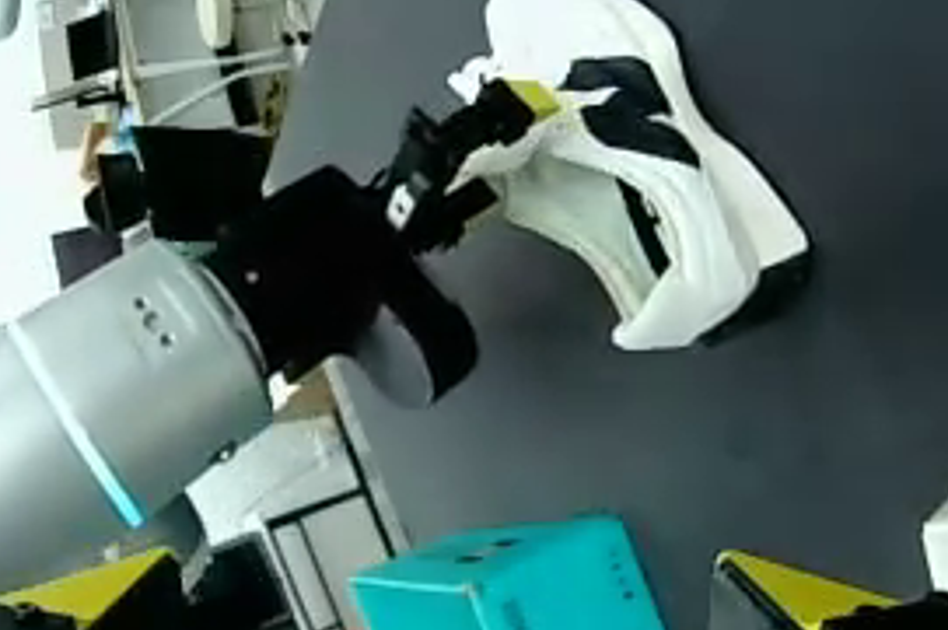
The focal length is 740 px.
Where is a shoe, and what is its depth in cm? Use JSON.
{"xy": [620, 173], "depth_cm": 39.0}
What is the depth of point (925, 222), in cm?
31.6
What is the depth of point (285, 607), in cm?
268.6
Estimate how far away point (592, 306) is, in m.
0.578
